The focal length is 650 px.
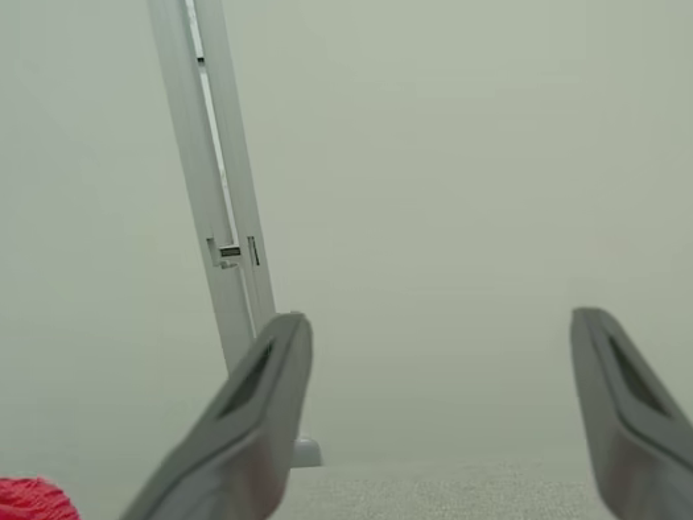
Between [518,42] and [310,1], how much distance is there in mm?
224

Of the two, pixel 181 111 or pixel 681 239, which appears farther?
pixel 181 111

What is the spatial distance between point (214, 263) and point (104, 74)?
24.3 centimetres

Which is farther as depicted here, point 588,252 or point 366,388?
point 366,388

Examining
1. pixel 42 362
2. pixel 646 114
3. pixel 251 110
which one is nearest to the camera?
pixel 646 114

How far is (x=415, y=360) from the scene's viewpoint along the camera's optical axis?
78.3 cm

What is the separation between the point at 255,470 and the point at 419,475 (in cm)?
43.0

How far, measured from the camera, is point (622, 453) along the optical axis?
8.2 cm

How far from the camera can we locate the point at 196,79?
2.465 ft

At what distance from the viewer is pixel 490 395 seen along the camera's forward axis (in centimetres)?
77.5

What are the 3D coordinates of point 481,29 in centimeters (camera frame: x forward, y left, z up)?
(68.0, -14.3, 24.3)

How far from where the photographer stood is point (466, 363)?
772 millimetres

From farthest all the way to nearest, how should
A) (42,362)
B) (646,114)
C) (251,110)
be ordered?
(42,362) → (251,110) → (646,114)

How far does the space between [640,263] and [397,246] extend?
10.92 inches

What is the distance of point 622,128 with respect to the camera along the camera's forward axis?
67.6cm

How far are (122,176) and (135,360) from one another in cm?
23.3

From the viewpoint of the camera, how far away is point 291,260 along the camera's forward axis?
0.781 meters

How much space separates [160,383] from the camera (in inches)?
33.50

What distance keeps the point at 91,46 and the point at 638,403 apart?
0.788 meters

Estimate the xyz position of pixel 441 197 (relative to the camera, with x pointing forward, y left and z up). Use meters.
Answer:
(0.729, -0.109, 0.071)

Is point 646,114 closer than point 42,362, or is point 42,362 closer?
point 646,114

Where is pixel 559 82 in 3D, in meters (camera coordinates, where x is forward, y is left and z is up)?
(0.678, -0.228, 0.190)

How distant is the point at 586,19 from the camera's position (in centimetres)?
65.8
